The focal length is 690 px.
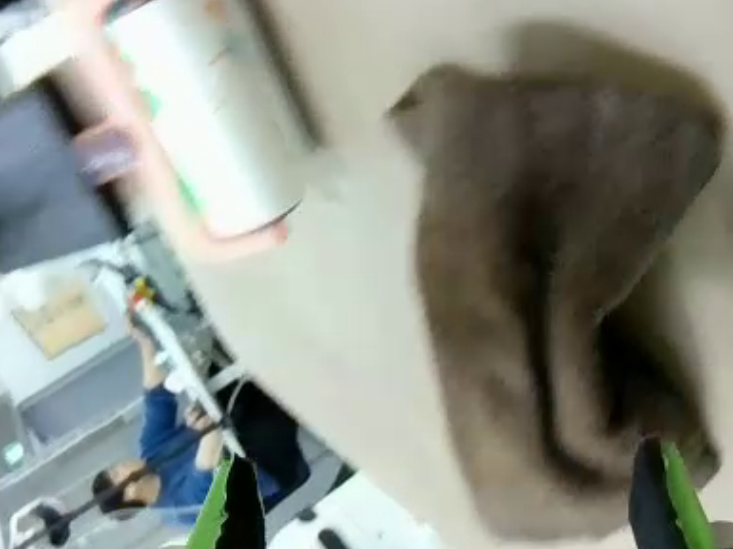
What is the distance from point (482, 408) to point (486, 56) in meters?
0.095

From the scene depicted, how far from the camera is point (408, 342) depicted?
0.345 meters

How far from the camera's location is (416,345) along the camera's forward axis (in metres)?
0.337

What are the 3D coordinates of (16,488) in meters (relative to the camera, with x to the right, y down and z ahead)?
(-2.556, 1.601, 4.504)

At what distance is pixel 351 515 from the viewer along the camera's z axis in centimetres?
72.4

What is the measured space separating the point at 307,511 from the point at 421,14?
664 millimetres

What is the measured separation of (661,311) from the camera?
18.0 cm

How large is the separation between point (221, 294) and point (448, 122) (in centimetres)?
53.3

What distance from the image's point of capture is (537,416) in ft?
0.571

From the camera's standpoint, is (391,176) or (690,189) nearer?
(690,189)

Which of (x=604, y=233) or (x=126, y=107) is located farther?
(x=126, y=107)

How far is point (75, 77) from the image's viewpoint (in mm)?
247

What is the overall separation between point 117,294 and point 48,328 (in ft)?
1.288

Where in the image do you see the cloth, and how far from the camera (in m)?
(566,265), 0.156 m

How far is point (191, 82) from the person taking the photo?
230 millimetres

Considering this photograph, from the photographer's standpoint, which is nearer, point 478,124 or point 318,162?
point 478,124

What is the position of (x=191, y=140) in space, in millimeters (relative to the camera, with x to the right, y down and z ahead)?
(-62, -48, 239)

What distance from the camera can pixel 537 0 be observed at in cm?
15.3
